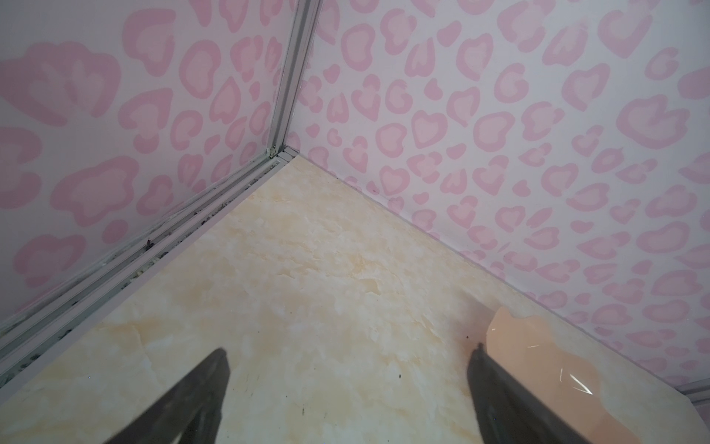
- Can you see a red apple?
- no
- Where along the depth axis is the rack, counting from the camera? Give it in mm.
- I can't spot any rack.
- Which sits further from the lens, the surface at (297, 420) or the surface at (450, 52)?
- The surface at (450, 52) is more distant.
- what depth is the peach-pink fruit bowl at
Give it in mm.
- I'd say 442 millimeters.
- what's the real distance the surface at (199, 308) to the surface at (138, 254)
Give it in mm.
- About 136 millimeters, straight-line.
